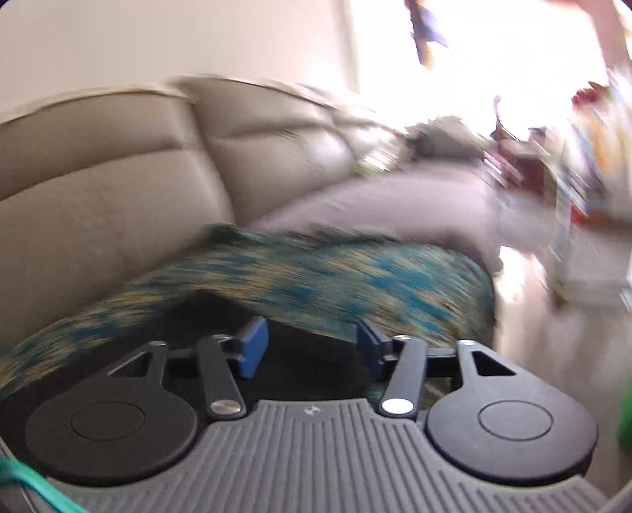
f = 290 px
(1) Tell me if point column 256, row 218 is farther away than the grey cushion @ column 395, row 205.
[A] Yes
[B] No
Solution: A
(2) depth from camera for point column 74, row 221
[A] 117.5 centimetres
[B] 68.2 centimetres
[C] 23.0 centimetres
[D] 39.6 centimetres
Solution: D
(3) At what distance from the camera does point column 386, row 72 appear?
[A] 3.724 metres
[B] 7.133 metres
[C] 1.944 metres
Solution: C
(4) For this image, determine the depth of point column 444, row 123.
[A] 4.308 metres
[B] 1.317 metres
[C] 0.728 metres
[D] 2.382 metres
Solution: B
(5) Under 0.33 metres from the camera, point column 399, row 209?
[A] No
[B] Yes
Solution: A
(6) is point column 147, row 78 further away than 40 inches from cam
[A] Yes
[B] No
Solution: B
